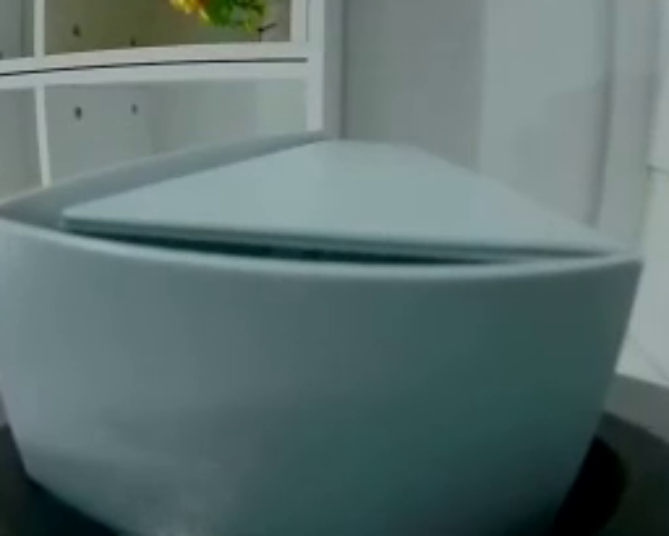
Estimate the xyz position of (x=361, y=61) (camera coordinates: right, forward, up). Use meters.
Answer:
(0.046, 0.552, 0.316)

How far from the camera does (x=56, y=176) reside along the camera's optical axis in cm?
40.9

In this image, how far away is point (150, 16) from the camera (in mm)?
521

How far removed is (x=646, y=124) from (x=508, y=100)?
0.256 m

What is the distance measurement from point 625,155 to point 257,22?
2.056 feet

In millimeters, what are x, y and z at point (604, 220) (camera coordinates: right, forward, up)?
(472, 621, 62)

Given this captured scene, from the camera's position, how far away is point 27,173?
664 millimetres

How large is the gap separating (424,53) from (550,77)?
20.9cm

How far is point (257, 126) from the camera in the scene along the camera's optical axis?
0.593 meters

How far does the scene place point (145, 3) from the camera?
500 millimetres

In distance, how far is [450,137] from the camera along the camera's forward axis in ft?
1.935

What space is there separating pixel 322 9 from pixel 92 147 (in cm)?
37.1

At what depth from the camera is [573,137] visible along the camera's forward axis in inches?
22.50

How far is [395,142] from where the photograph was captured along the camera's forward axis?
0.601 meters

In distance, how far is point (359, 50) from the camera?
0.545 m

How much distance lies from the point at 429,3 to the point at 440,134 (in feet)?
0.680

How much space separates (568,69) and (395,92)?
11.31 inches

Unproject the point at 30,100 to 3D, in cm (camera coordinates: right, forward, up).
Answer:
(-62.2, 62.0, 30.9)
